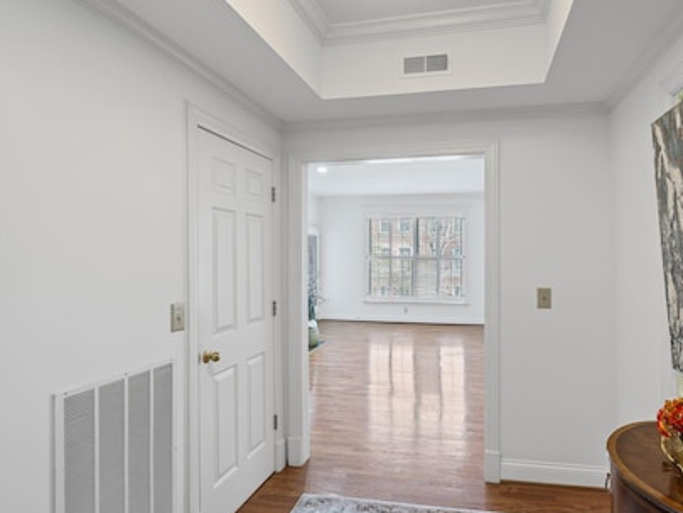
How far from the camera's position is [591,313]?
2533 millimetres

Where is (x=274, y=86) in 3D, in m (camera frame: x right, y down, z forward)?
(-0.34, -0.91, 2.49)

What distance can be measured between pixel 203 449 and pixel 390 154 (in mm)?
2040

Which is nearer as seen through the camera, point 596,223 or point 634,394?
point 634,394

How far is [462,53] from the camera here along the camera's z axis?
94.2 inches

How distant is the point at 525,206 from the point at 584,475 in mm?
1713

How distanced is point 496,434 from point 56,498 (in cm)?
226

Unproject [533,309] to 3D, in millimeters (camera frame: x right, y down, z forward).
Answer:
(1227, 337, 2650)

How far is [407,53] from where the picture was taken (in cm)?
248

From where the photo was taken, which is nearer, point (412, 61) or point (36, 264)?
point (36, 264)

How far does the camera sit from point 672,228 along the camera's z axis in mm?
1549

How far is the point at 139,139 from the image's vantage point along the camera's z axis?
1.94m

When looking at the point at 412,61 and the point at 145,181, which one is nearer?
the point at 145,181

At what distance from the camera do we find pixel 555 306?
8.54 feet

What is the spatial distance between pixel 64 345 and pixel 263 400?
1.49m

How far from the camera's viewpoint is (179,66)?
216 cm

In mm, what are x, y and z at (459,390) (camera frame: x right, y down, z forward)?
(1297, 1453, 4598)

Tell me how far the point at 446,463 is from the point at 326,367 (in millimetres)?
2927

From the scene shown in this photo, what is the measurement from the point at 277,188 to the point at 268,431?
1.61 m

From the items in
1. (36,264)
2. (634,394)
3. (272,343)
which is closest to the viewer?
(36,264)

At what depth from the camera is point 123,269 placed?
1.85 m

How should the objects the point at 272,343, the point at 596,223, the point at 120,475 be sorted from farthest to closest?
the point at 272,343
the point at 596,223
the point at 120,475

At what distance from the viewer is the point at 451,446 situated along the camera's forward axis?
3.24m
